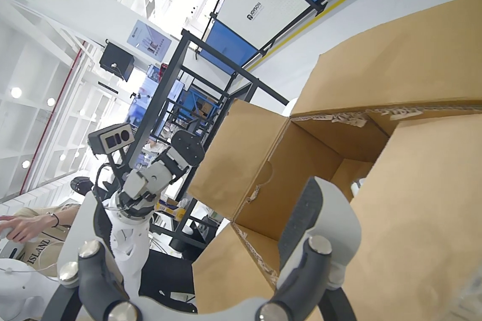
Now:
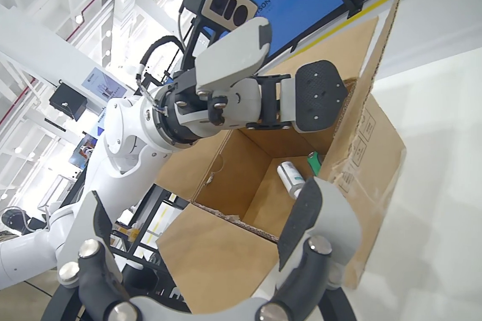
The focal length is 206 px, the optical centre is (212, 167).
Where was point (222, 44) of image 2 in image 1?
moved
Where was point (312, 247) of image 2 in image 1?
on the gripper
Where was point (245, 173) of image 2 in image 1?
[302, 181]
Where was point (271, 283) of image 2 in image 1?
out of view
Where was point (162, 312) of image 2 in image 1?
on the gripper
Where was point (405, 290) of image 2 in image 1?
out of view
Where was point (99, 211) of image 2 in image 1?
on the gripper
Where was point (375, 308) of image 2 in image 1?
out of view
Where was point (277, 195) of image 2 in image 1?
hidden
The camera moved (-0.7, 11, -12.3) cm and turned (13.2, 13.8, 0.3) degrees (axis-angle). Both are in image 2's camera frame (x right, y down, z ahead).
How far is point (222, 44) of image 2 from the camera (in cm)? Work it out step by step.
In image 1: it moved, so can't triangulate
Depth ≈ 10.6 cm
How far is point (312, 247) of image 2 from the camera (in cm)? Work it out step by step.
In image 1: it moves with the camera, so can't triangulate
Depth ≈ 7.0 cm
